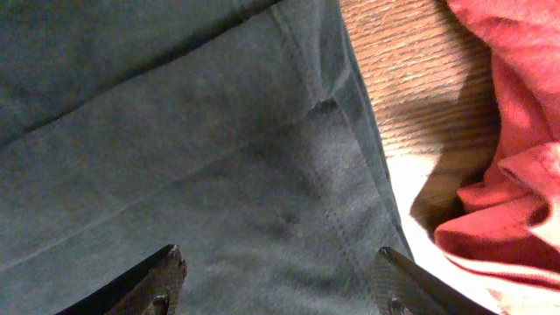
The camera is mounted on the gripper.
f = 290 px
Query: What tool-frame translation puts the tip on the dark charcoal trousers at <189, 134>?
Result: 4.0 cm left, 2.7 cm up and 4.8 cm forward
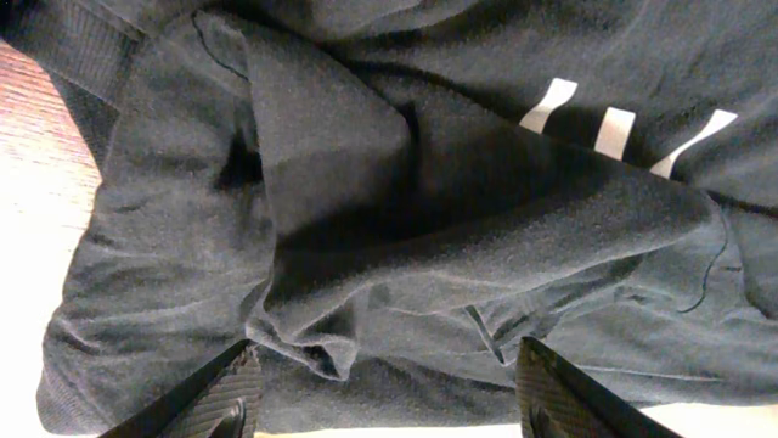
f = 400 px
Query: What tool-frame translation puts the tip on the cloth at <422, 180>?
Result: 1.1 cm right, 2.6 cm up and 5.2 cm forward
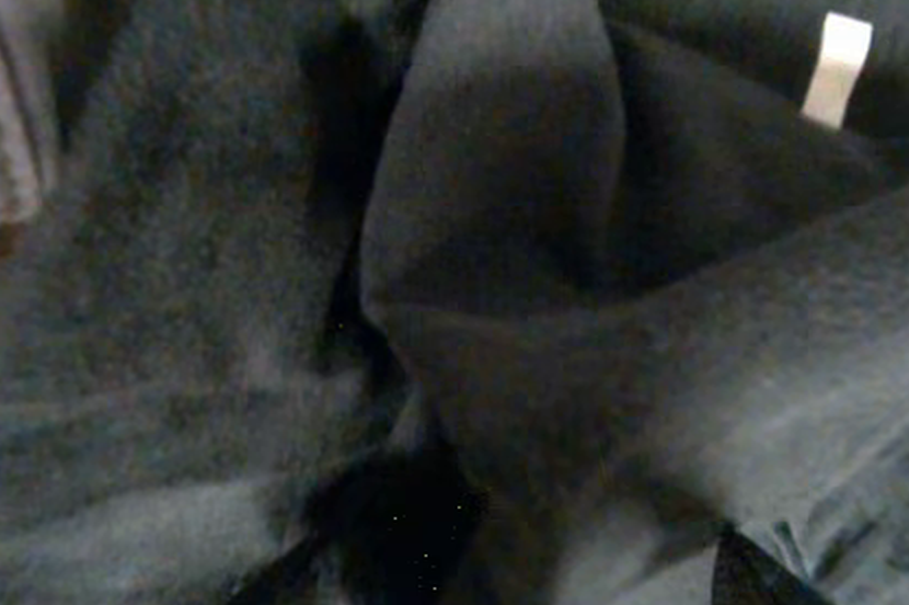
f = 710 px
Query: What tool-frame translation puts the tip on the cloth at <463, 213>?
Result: 1.0 cm left, 3.9 cm up and 3.6 cm forward
